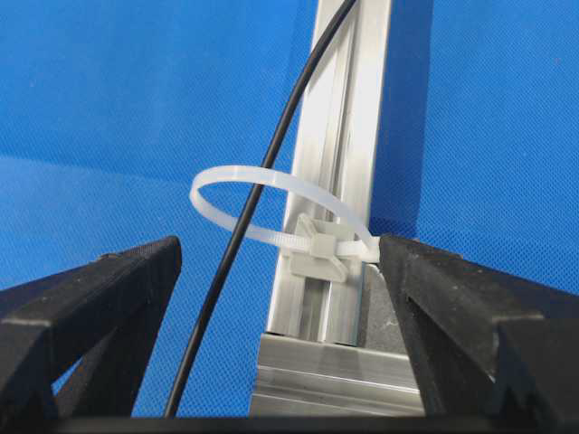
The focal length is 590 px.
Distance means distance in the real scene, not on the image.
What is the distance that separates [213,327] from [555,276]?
13.1 cm

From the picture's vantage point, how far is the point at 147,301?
131 millimetres

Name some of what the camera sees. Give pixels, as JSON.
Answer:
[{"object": "wire", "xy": [293, 101]}]

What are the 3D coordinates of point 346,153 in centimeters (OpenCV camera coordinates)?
(2.2, -2.6, 21.6)

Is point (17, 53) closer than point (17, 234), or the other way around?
point (17, 234)

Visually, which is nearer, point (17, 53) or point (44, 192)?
point (44, 192)

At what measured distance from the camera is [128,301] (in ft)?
0.38

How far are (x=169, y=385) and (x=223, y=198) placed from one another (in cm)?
7.4

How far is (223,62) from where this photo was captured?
0.26 meters

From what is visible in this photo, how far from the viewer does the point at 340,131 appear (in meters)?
0.22

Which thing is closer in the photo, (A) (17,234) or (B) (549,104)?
(A) (17,234)

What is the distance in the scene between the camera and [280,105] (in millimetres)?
251

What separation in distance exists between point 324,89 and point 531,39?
4.32 inches

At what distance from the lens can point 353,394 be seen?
0.18 meters

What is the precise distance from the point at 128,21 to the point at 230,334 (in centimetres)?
15.1

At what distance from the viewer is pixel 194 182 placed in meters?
0.17

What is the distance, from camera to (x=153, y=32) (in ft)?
0.87

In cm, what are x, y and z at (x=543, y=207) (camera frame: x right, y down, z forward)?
(10.3, -0.7, 23.6)
